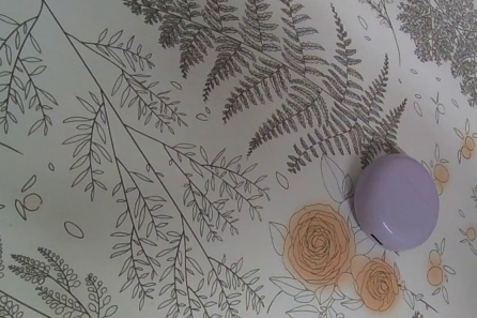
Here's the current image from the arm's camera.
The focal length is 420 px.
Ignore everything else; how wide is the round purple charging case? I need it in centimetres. 4.7 cm
